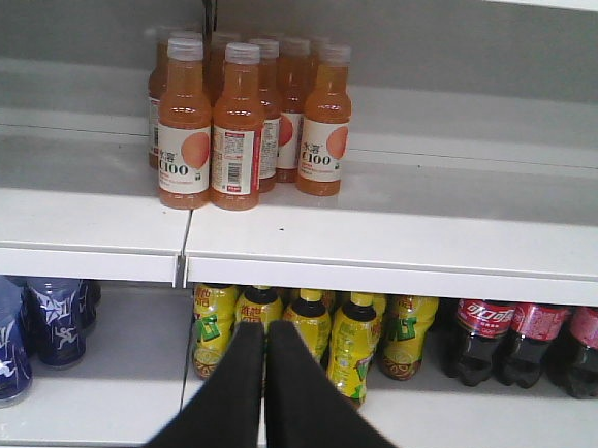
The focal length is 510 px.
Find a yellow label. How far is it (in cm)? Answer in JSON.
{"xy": [355, 338], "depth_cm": 68.5}
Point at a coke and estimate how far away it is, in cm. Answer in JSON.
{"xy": [481, 325], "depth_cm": 77.8}
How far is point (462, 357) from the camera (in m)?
0.814
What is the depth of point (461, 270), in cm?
57.2
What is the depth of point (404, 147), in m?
0.863
